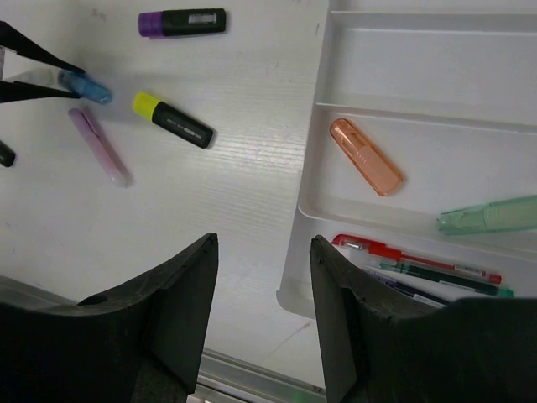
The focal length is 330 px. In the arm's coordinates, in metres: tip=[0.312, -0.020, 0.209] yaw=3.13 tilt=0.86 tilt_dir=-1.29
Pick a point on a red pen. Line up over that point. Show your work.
Red pen: pixel (375, 248)
Spot straight below the gripper: (332, 208)
Offset right in the picture ≈ 0.042 m
Offset up in the picture ≈ -0.036 m
Picture right, in the arm's axes = (cos(yaw), sin(yaw)) = (cos(3.13), sin(3.13)) = (-1.000, 0.012)
Picture up, in the arm's axes = (-sin(yaw), cos(yaw)) = (-0.012, -1.000)
Move = offset right × picture right + offset up × picture up = 0.042 × (-1.000, 0.012) + (-0.036) × (-0.012, -1.000) = (-0.042, 0.037) m
Target = tip + move = (0.312, -0.020) + (-0.042, 0.037) = (0.270, 0.017) m
Distance to move = √((-0.042)² + 0.037²) = 0.056 m
Lined up before moving (within 0.02 m)? 0.056 ≥ 0.02, so no
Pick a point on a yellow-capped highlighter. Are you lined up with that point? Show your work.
Yellow-capped highlighter: pixel (148, 107)
Spot straight below the gripper: (332, 208)
Offset right in the picture ≈ -0.209 m
Offset up in the picture ≈ 0.114 m
Picture right, in the arm's axes = (cos(yaw), sin(yaw)) = (cos(3.13), sin(3.13)) = (-1.000, 0.012)
Picture up, in the arm's axes = (-sin(yaw), cos(yaw)) = (-0.012, -1.000)
Move = offset right × picture right + offset up × picture up = -0.209 × (-1.000, 0.012) + 0.114 × (-0.012, -1.000) = (0.208, -0.117) m
Target = tip + move = (0.312, -0.020) + (0.208, -0.117) = (0.520, -0.137) m
Distance to move = √(0.208² + (-0.117)²) = 0.239 m
Lined up (within 0.02 m)? 0.239 ≥ 0.02, so no
